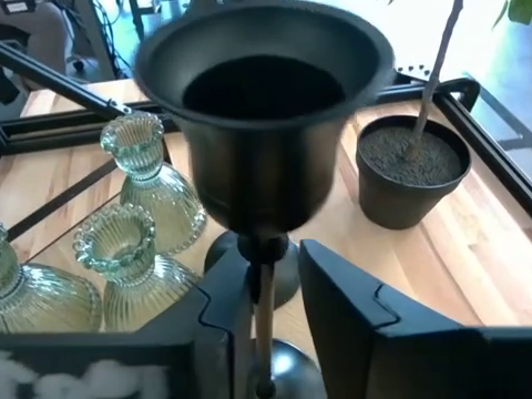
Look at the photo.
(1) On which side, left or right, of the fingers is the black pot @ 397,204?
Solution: Right
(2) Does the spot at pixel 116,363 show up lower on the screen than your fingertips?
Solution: Yes
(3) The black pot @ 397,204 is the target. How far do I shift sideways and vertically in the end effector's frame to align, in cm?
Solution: Right 15.3 centimetres / down 9.3 centimetres
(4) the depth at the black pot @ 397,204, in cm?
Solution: About 40.3 centimetres
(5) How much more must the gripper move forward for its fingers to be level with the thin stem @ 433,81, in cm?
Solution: About 26.6 centimetres
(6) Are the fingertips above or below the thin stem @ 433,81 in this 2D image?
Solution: Below
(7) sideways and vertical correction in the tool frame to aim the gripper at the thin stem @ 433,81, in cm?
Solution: Right 16.5 centimetres / up 3.8 centimetres
